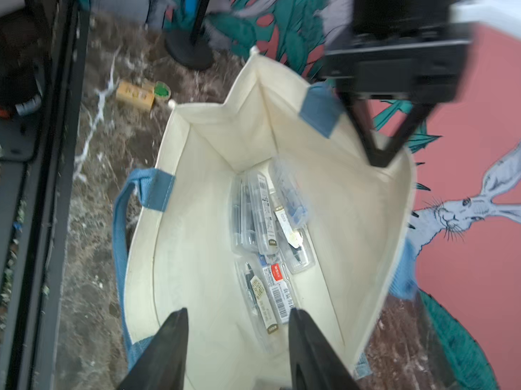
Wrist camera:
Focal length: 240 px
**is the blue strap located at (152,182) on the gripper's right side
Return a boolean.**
False

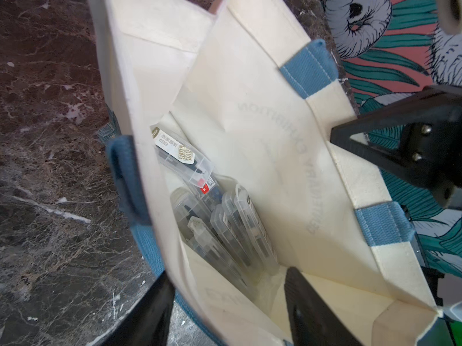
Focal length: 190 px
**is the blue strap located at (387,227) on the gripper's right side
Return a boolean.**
True

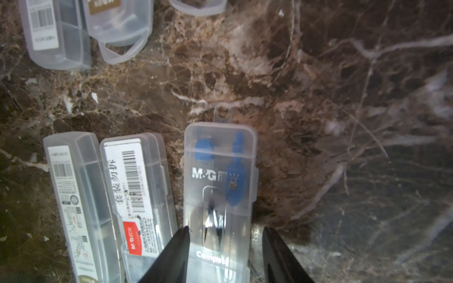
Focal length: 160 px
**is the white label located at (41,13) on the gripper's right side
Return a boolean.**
False

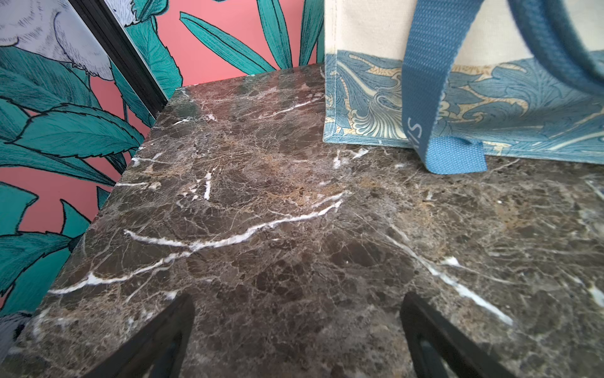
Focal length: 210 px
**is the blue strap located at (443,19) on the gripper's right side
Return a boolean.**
True

